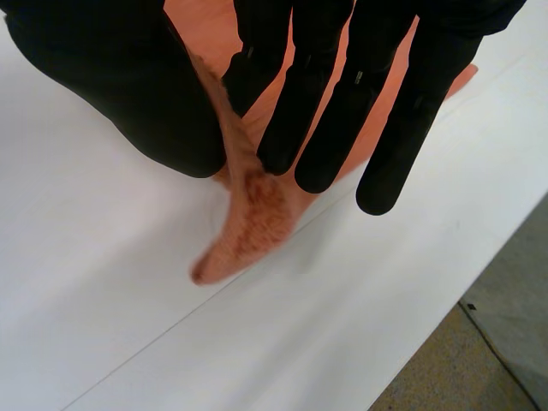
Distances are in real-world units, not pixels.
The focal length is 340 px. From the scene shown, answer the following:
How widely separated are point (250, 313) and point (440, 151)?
0.224m

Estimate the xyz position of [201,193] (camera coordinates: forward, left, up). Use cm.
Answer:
(22.7, 4.7, 0.6)

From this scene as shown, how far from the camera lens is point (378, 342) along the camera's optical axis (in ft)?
0.816

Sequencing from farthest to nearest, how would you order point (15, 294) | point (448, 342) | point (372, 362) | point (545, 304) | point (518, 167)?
point (448, 342)
point (545, 304)
point (518, 167)
point (372, 362)
point (15, 294)

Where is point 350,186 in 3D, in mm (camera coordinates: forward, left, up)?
(266, -63, 13)

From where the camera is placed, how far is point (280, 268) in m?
0.235

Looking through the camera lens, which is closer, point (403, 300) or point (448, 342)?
point (403, 300)

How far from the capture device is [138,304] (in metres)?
0.204

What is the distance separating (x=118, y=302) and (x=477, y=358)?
1220mm

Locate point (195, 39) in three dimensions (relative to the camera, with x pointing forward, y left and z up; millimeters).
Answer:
(239, 54, 116)

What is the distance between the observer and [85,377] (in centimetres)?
19.0

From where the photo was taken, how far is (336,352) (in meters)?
0.237

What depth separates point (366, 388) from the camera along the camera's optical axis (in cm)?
23.9

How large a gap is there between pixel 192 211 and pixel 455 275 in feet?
0.742

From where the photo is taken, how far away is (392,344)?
25.2 centimetres

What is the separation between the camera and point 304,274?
24.0 cm

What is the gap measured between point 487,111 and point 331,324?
272 mm

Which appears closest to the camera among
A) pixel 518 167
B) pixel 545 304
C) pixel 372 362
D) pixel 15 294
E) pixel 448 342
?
pixel 15 294

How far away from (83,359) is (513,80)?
0.469 metres

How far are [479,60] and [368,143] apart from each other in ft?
0.621

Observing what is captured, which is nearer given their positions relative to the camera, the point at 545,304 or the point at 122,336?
the point at 122,336

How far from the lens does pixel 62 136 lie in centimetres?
20.6
